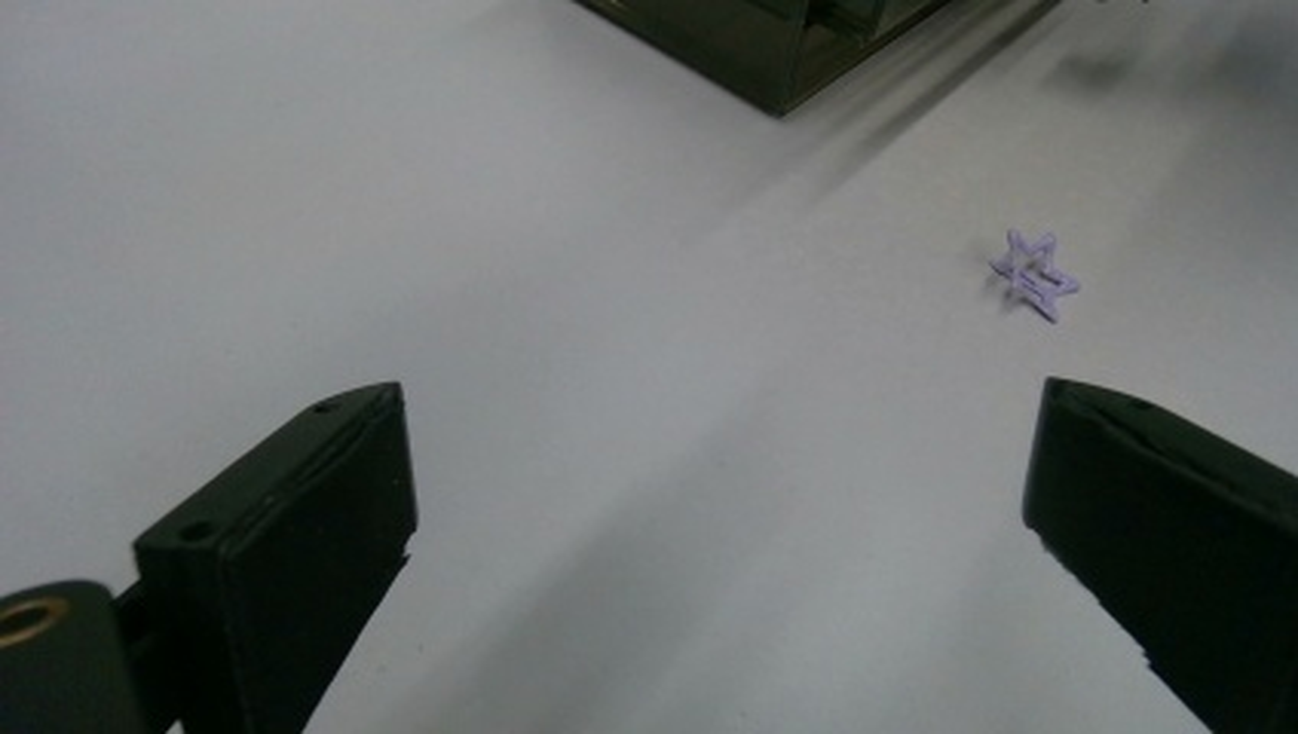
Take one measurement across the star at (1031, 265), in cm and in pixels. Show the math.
Actual span ≈ 2.3 cm
Endpoints: (1007, 249), (1073, 293)
Apparent span = sqrt((1073 - 1007)^2 + (293 - 249)^2) = 79 px
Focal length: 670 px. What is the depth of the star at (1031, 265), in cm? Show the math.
Distance = focal length * actual span / apparent span = 670 * 2.3 / 79 = 19.5 cm
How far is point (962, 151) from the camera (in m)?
0.236
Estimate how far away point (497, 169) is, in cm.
21.7
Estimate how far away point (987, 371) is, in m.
0.182
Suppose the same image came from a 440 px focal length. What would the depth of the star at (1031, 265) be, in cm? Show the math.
Distance = focal length * actual span / apparent span = 440 * 2.3 / 79 = 12.8 cm
